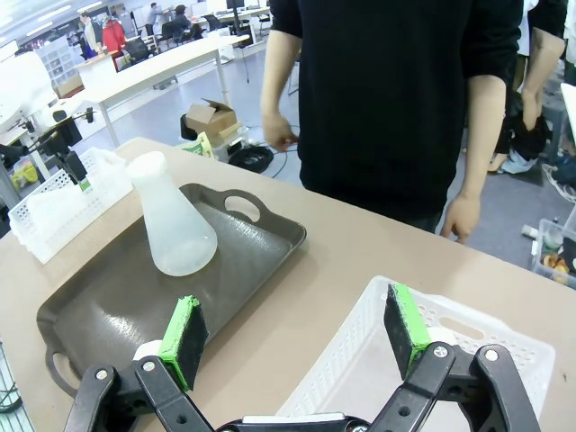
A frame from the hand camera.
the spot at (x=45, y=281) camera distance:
50 centimeters
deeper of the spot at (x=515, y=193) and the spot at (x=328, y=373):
the spot at (x=515, y=193)
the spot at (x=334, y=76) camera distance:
48 centimeters
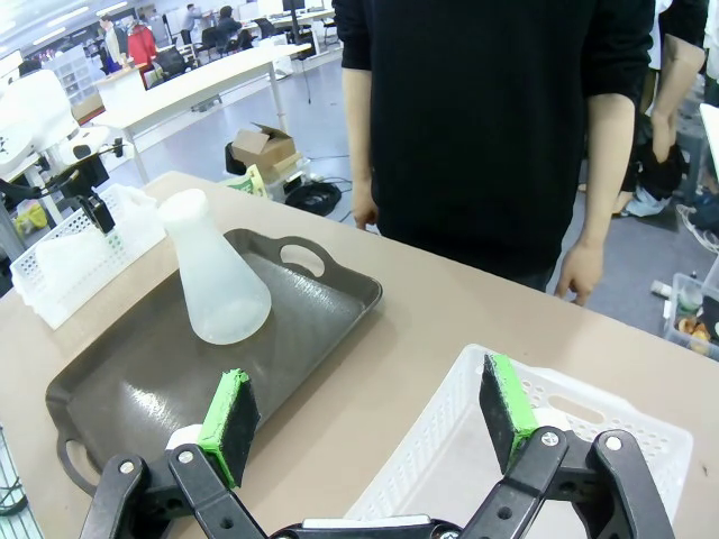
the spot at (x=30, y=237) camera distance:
265 centimeters
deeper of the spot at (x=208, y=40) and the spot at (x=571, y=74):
the spot at (x=208, y=40)
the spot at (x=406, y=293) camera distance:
49 centimeters
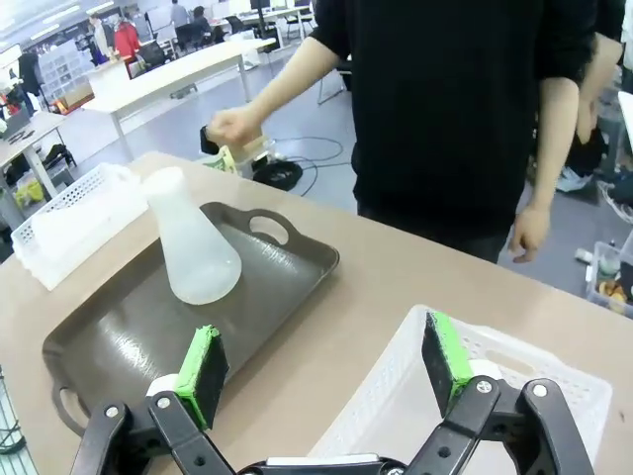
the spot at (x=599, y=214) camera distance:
158 centimeters
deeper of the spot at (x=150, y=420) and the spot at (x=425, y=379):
the spot at (x=425, y=379)
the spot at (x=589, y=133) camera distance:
149 centimeters
